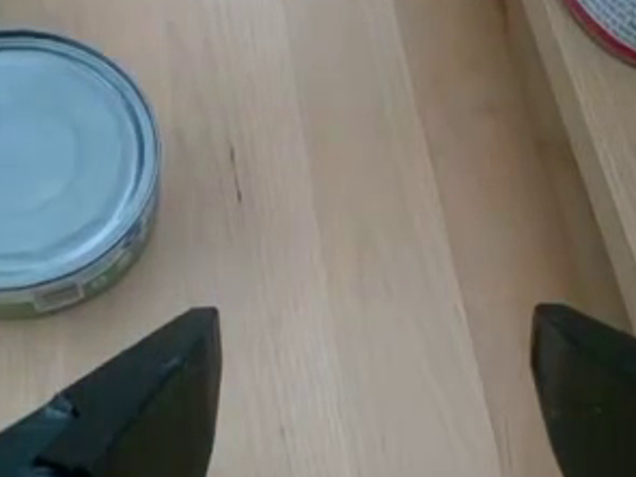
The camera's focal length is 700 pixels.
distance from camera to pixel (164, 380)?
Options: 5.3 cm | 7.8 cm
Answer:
7.8 cm
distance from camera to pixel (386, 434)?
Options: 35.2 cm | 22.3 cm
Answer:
22.3 cm
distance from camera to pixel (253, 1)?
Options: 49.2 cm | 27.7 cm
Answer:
27.7 cm
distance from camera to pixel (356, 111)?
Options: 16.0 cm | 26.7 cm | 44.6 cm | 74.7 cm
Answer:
26.7 cm
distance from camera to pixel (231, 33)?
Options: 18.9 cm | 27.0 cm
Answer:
27.0 cm
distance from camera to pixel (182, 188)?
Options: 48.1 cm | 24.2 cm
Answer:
24.2 cm
